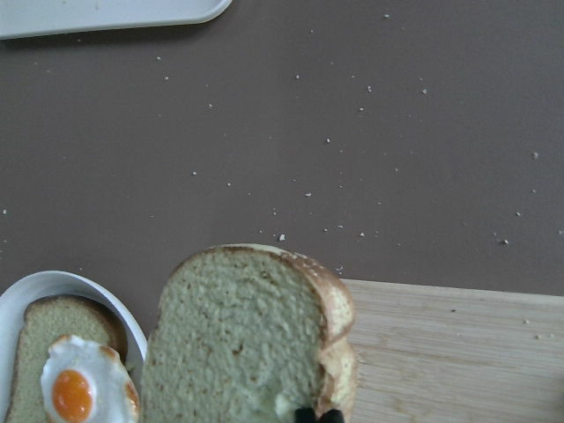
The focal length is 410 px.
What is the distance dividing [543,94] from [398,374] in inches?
7.42

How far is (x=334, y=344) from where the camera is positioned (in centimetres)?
12.3

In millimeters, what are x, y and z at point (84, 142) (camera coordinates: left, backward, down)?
(181, -371, -62)

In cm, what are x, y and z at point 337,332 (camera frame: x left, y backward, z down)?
(-1.7, -12.3, 3.7)

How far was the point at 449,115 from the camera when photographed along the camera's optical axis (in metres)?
0.26

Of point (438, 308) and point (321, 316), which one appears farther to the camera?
point (438, 308)

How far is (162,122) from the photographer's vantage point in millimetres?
341

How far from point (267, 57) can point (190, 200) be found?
126mm

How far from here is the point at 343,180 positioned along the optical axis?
283mm

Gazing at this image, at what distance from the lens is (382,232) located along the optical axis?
27.1 cm

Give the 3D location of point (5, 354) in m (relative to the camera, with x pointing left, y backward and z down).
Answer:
(0.249, -0.364, 0.130)

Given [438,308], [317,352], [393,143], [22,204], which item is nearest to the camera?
[317,352]

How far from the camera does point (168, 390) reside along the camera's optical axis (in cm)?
14.3

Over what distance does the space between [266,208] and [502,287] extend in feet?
0.53

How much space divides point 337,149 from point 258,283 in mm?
173

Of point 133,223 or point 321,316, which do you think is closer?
point 321,316

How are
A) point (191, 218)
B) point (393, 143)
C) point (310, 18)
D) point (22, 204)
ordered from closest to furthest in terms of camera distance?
point (393, 143), point (310, 18), point (191, 218), point (22, 204)

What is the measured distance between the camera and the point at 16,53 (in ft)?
1.35

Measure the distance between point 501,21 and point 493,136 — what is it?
73 millimetres

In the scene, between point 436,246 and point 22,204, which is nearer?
point 436,246

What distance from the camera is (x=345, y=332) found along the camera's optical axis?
0.13 m

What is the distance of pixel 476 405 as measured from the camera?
0.748ft

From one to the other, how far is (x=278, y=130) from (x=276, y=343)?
20.4 centimetres
